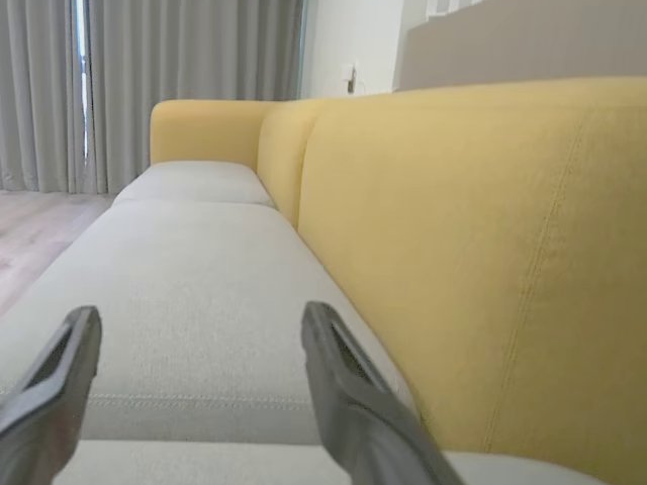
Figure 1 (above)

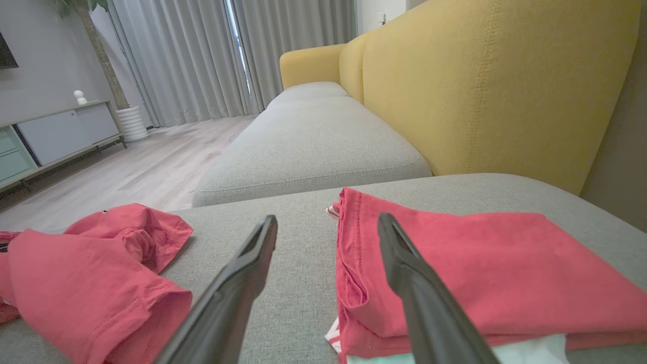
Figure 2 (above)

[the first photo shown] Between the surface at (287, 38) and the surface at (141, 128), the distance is 3.8 feet.
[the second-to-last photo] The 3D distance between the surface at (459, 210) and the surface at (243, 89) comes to 10.2 feet.
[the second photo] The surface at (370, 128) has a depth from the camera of 2.4 feet.
